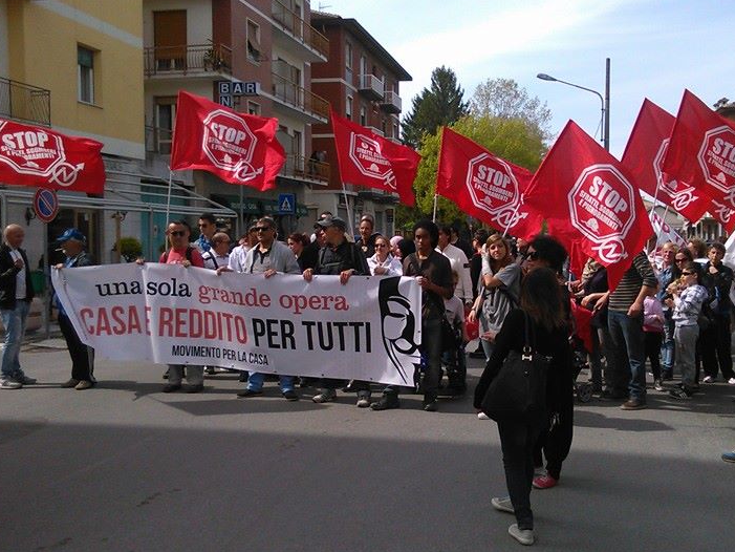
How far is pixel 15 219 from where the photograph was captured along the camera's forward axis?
21875mm

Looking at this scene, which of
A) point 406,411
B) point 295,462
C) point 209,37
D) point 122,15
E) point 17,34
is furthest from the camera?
point 209,37

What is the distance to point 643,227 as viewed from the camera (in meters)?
7.64

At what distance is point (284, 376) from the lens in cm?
867

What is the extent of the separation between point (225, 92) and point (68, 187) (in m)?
9.05

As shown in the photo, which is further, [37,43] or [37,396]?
[37,43]

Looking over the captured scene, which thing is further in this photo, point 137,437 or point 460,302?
point 460,302

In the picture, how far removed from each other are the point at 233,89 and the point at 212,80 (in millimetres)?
12494

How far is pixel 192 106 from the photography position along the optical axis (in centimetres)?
1128

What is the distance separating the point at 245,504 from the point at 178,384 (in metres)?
4.16

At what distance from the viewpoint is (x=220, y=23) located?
33.4m

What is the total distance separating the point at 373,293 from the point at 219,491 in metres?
3.23

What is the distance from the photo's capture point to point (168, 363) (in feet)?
29.4

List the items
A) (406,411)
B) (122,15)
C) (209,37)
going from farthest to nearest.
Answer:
(209,37) > (122,15) > (406,411)

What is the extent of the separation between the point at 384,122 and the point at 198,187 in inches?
1272

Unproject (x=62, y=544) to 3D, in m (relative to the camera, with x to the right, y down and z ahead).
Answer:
(-1.71, 1.50, 4.64)

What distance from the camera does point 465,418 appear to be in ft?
25.3

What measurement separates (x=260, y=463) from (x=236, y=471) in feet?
0.85

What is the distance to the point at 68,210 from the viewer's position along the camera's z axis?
80.0 feet

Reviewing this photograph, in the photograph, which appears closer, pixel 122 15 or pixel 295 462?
pixel 295 462

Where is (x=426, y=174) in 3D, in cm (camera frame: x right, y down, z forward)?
(361, -620, 4964)

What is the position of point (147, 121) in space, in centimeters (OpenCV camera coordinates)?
(-874, -615, 3276)

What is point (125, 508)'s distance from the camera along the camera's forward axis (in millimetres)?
5207
